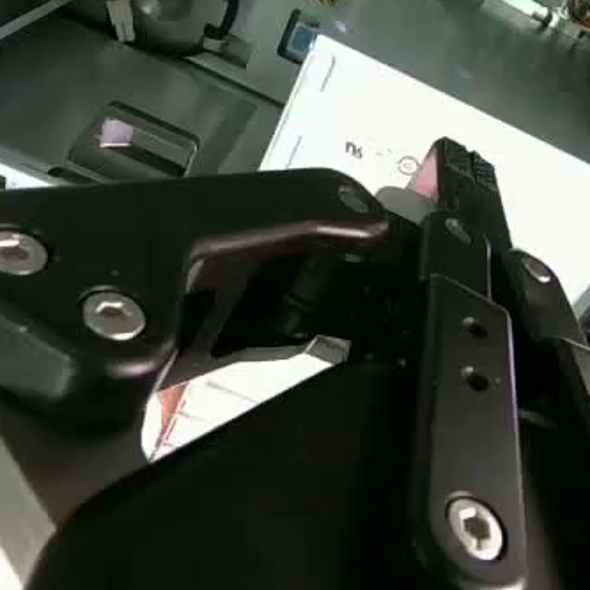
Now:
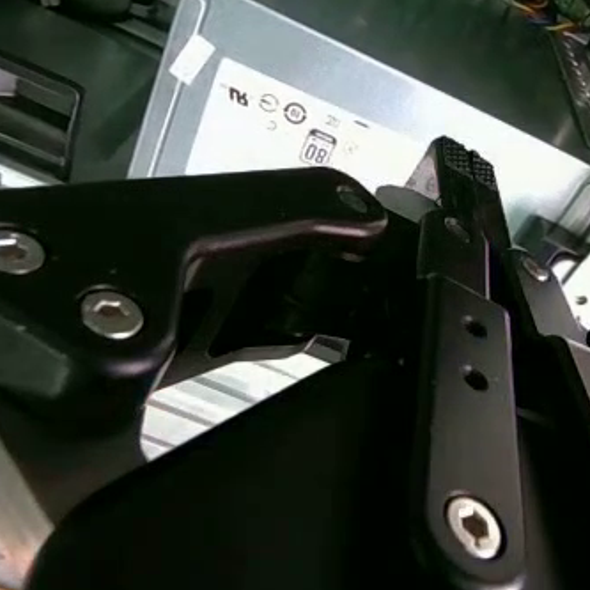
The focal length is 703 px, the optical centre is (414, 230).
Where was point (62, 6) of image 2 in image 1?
[137, 40]
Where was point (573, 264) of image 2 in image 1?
out of view
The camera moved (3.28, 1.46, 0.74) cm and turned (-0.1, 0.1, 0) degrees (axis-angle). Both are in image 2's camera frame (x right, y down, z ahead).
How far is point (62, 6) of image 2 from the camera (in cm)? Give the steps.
Match in image 1: (137, 40)
Lens distortion: small
With the camera's turn undone = (137, 40) rotated by (0.1, -0.1, 0) degrees = (135, 39)
Disparity in x = 135 - 62 = 73 px
Pixels from centre = 135 - 414 = -279 px
Depth = (focal length * move right - pixels from centre * move ahead) / disparity = (703 * 3.28 - (-279) * 0.74) / 73 = (2305.84 - (-206.46)) / 73 = 2512.3 / 73 = 34.4 cm
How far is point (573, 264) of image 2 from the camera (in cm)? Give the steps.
Match in image 1: out of view, so can't triangulate
Depth: about 21.7 cm
